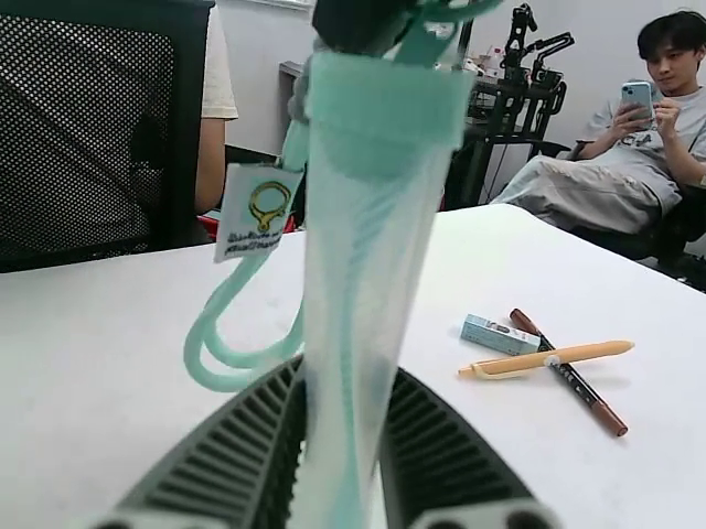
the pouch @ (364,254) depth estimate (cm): 10.0
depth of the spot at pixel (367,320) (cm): 10.6
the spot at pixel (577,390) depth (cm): 40.5
